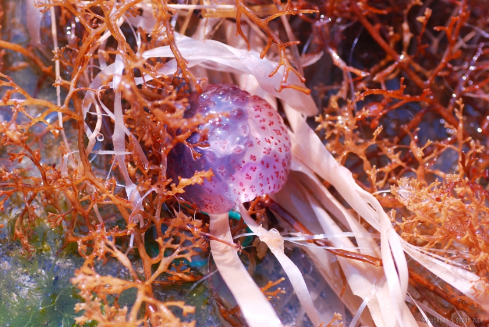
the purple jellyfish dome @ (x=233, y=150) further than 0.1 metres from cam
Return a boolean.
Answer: true
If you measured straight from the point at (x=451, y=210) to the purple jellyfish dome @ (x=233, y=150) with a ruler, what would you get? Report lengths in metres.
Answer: ~0.094 metres
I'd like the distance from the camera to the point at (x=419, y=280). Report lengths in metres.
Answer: ~0.250 metres
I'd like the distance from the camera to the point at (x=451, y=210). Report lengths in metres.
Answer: ~0.240 metres
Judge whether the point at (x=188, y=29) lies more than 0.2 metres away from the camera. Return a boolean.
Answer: true
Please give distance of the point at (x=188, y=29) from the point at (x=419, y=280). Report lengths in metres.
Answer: ~0.161 metres
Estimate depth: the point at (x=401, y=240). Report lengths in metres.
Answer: ~0.241 metres
